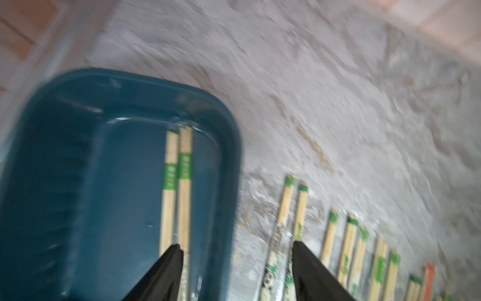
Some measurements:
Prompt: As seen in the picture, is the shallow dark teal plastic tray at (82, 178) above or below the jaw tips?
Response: above

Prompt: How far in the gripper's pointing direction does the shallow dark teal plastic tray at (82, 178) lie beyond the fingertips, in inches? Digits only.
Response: 3.2

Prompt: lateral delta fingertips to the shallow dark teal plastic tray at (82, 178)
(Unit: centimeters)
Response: left by 15.8

